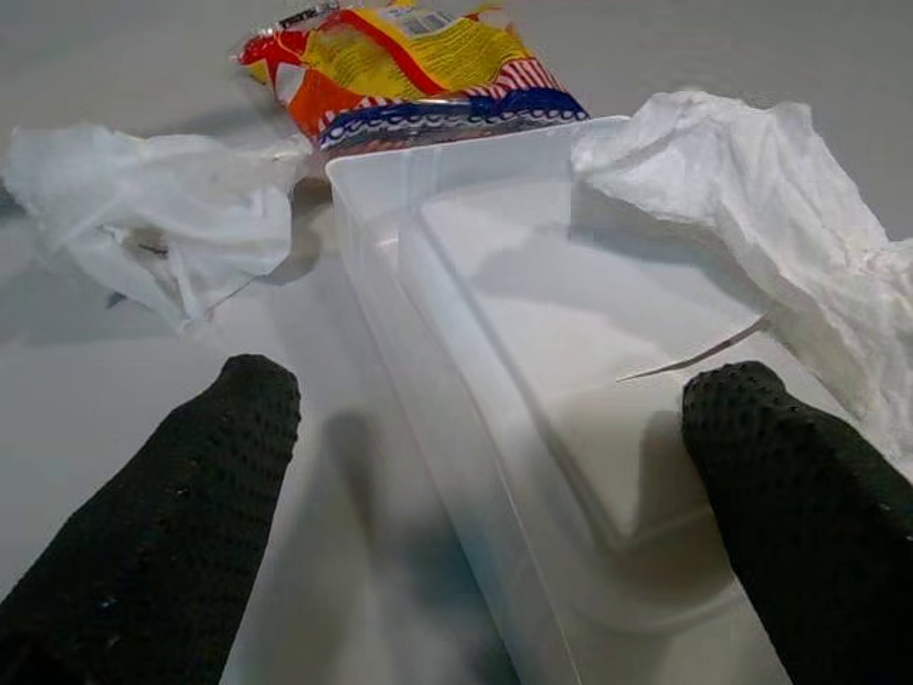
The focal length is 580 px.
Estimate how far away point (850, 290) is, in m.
0.099
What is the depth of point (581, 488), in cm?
9.3
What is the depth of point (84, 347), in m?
0.141
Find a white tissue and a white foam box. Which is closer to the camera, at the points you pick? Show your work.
White tissue: at (173, 220), depth: about 14.4 cm
White foam box: at (515, 293), depth: about 11.9 cm
Compare the depths: 11.9 < 14.4
Answer: white foam box
